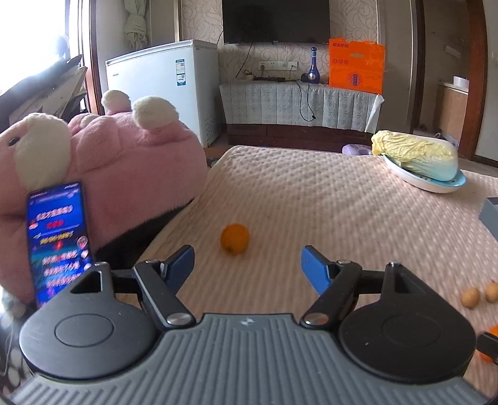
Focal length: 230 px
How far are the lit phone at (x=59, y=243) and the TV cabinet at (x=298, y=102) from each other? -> ~165.6 centimeters
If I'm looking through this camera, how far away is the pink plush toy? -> Roughly 23.3 centimeters from the viewpoint.
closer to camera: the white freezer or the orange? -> The orange, I think.
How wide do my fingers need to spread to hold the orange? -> About 3.1 centimeters.
